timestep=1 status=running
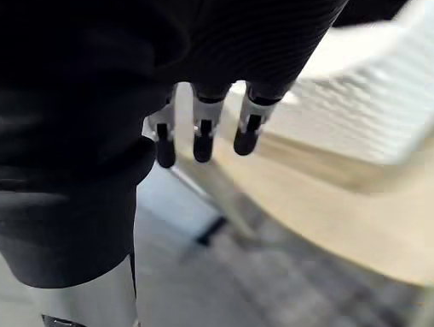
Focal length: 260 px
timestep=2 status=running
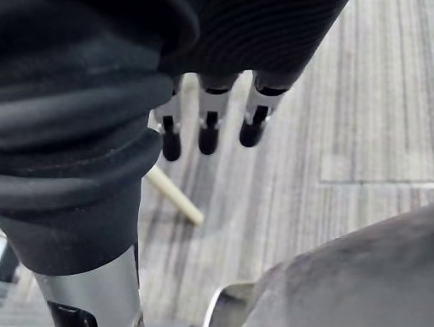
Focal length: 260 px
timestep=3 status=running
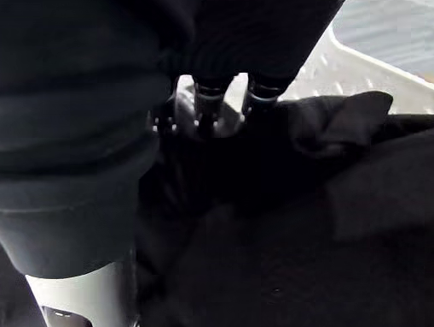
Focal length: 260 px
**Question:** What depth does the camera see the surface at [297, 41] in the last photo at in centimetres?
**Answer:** 7.9 centimetres

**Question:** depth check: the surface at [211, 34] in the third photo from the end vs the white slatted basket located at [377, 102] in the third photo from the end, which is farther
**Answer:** the white slatted basket located at [377, 102] in the third photo from the end

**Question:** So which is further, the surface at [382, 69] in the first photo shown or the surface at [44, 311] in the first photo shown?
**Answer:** the surface at [382, 69] in the first photo shown

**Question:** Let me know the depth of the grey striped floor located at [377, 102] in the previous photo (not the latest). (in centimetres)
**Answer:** 46.9 centimetres

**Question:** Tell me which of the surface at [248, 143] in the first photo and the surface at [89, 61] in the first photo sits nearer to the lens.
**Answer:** the surface at [89, 61] in the first photo

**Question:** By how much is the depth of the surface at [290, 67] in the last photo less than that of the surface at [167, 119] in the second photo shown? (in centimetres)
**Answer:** 5.0 centimetres

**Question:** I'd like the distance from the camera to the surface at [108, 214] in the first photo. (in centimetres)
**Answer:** 6.2 centimetres

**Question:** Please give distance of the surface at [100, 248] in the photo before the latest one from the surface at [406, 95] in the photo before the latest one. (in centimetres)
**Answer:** 53.7 centimetres

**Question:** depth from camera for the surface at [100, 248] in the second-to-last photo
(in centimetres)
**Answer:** 5.9 centimetres

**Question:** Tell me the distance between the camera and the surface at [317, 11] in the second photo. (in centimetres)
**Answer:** 6.6 centimetres

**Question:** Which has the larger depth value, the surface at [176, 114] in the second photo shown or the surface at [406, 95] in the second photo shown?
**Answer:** the surface at [406, 95] in the second photo shown

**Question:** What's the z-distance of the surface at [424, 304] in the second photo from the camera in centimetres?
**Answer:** 7.8 centimetres

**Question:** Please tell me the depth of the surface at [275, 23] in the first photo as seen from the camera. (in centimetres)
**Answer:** 6.5 centimetres

